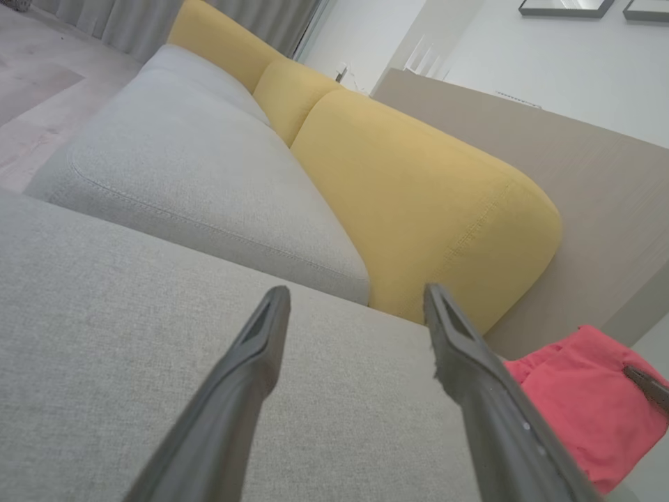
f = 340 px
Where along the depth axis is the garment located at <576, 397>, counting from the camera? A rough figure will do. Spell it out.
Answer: Thirty-four centimetres.
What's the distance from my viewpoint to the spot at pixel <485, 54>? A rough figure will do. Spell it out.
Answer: One hundred fifty-nine centimetres.
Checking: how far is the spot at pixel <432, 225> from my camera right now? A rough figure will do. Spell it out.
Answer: Sixty-eight centimetres.
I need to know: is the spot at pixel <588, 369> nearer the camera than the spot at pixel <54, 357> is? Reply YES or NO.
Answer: NO.
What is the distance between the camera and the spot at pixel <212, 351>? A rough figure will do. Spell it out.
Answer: Twenty-four centimetres.
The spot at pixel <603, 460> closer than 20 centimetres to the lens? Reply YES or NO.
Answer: NO.
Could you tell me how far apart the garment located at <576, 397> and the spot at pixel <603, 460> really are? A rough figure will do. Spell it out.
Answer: Six centimetres.
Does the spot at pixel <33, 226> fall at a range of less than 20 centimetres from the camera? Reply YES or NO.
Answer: NO.
